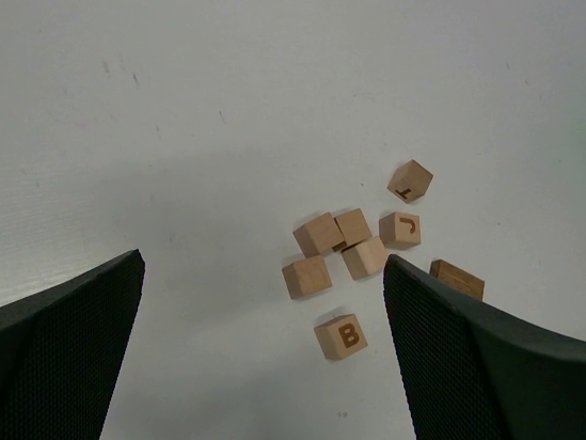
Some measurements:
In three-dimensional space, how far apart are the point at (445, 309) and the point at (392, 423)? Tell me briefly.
The distance from the point at (445, 309) to the point at (392, 423) is 335 millimetres.
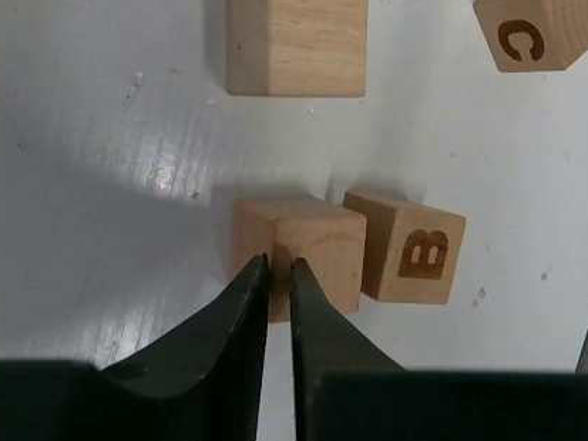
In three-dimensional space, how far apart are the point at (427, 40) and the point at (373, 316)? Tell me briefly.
The distance from the point at (427, 40) to the point at (373, 316) is 101 millimetres.
